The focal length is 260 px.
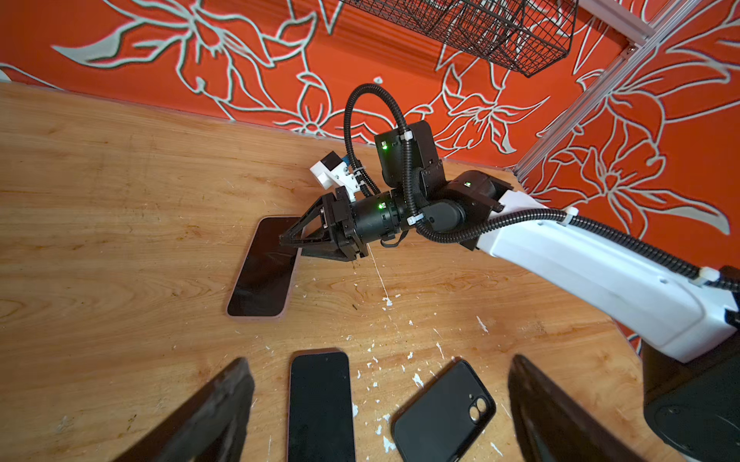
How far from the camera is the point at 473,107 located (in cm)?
66.1

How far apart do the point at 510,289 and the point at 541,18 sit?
50.9cm

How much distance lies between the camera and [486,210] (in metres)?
0.26

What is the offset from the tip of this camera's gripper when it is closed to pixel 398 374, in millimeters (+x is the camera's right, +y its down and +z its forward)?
(31, 142, 257)

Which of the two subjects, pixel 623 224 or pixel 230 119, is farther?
pixel 623 224

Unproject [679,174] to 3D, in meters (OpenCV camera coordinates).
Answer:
(0.652, -0.096, 0.557)

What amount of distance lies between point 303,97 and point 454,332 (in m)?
0.51

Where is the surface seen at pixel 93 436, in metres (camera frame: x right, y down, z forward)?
(-0.249, 0.176, 0.229)

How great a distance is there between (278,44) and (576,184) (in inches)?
32.14

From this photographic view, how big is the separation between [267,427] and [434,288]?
29.9cm

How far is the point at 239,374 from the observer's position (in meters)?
0.09

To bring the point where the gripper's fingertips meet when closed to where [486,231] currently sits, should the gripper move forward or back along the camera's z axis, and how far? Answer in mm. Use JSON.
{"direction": "forward", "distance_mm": 166}

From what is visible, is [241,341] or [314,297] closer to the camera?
[241,341]

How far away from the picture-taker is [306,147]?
548mm

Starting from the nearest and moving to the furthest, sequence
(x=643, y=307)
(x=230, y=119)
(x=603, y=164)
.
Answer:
(x=643, y=307)
(x=230, y=119)
(x=603, y=164)

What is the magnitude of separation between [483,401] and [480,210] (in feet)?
0.91

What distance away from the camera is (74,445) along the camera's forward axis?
8.76 inches

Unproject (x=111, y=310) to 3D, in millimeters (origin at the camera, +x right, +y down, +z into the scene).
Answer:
(-288, 90, 282)

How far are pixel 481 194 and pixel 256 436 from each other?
332 millimetres

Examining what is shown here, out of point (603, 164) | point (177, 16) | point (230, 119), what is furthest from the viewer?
point (603, 164)

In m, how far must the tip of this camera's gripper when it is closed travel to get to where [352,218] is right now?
0.23

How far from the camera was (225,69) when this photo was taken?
1.542 feet

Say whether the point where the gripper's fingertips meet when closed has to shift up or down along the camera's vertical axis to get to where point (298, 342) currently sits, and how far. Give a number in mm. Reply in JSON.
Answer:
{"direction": "down", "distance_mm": 93}

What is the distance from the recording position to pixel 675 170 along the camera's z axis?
0.56 m

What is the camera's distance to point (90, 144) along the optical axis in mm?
381

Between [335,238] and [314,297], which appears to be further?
[314,297]

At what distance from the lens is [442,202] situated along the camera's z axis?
11.08 inches
